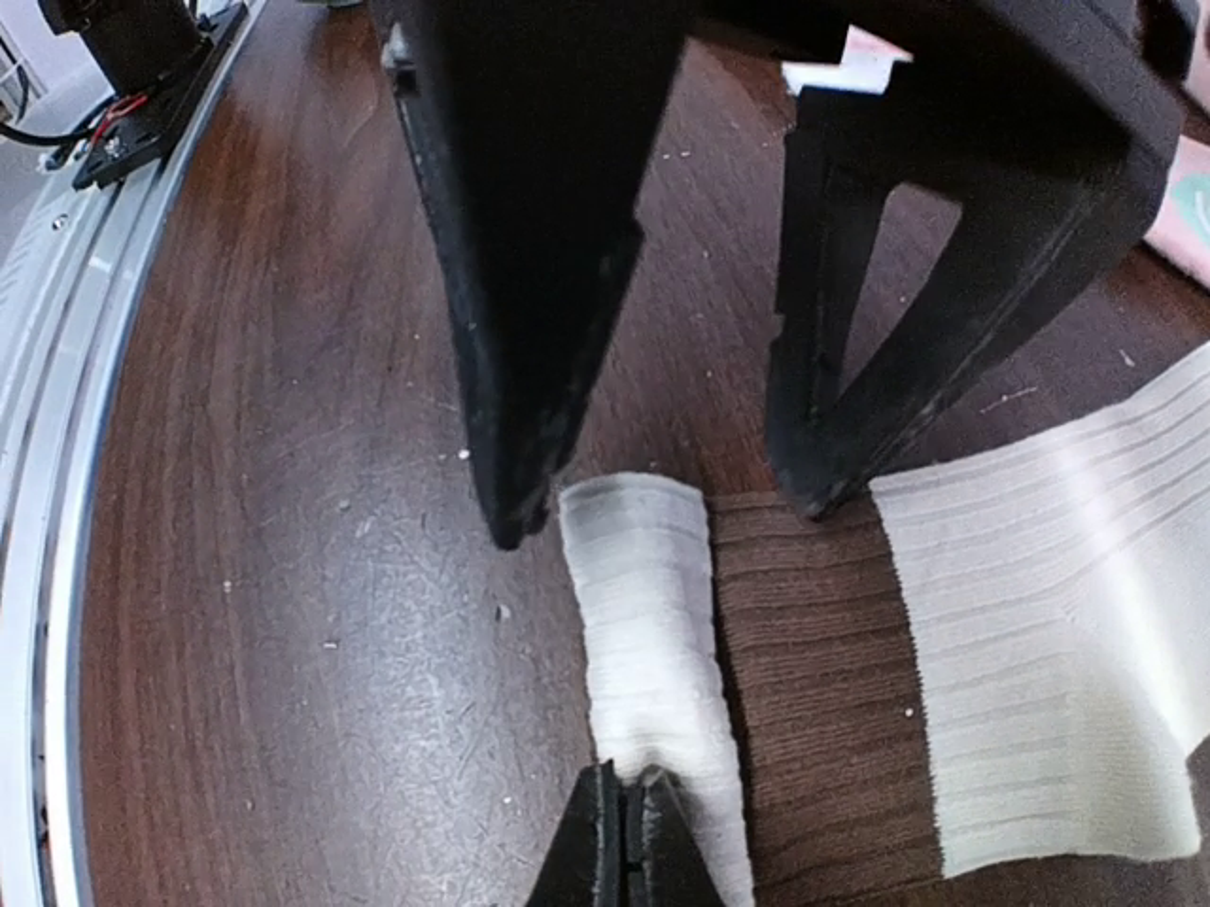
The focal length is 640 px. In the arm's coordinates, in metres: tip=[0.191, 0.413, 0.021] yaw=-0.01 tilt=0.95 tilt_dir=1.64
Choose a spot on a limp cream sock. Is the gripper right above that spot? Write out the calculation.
Limp cream sock: at (1052, 552)
Where the gripper would land: (631, 792)
Error right in the image ≈ 0.088 m
Error up in the image ≈ 0.037 m
Image right, in the arm's axes = (cos(yaw), sin(yaw)) = (cos(-0.01), sin(-0.01)) = (1.000, -0.010)
Image up, in the arm's axes = (-sin(yaw), cos(yaw)) = (0.010, 1.000)
Move = error right × image right + error up × image up = 0.088 × (1.000, -0.010) + 0.037 × (0.010, 1.000) = (0.088, 0.036) m
Target = tip + move = (0.191, 0.413) + (0.088, 0.036) = (0.279, 0.449) m
Distance to move = √(0.088² + 0.036²) = 0.095 m
Lined up (within 0.02 m)? 0.095 ≥ 0.02, so no
